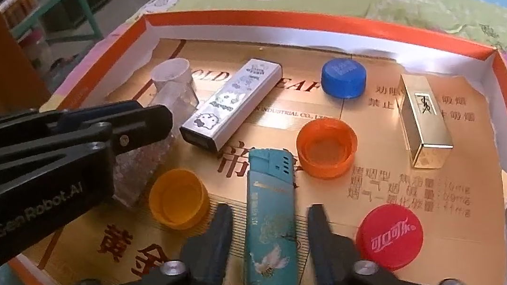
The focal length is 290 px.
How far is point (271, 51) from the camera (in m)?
0.218
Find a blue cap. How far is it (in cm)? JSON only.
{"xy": [344, 78], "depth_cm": 17.4}
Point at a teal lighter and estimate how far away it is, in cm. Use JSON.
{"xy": [271, 238], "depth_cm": 11.7}
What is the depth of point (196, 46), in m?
0.238
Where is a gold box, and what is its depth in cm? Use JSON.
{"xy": [424, 121], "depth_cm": 13.5}
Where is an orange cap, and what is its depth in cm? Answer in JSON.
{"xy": [326, 147], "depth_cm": 14.9}
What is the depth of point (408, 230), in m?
0.109
